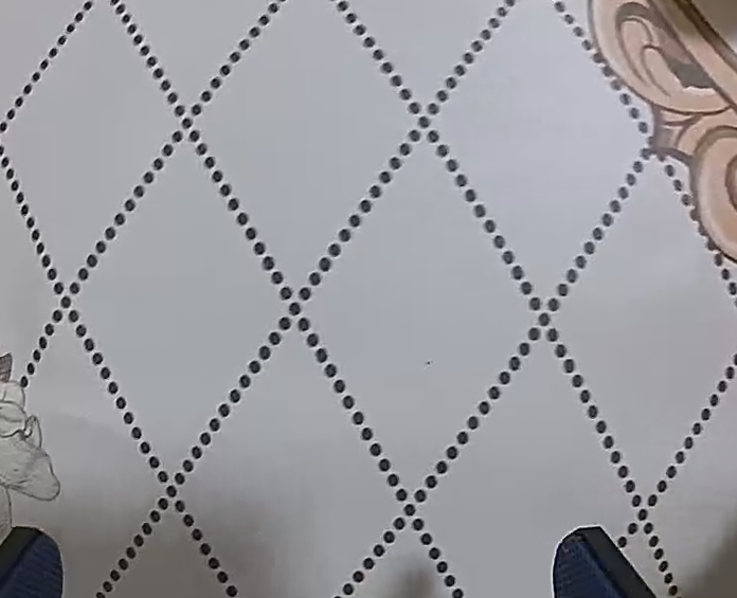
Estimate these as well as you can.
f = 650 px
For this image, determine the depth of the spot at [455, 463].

About 17.7 cm

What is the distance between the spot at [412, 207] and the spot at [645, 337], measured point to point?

About 7.7 cm

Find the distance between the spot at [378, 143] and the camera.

About 18.4 cm

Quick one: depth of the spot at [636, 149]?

About 18.1 cm

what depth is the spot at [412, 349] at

About 17.9 cm

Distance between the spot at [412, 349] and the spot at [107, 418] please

About 9.3 cm

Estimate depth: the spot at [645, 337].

About 17.7 cm

